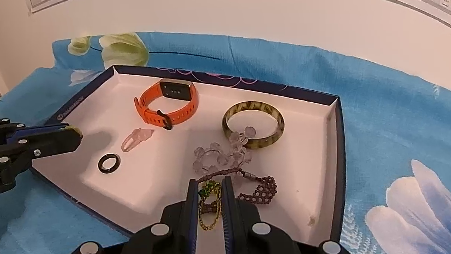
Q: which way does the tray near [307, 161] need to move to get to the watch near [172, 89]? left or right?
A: Left
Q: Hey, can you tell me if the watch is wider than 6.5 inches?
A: No
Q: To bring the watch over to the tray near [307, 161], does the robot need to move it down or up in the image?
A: Down
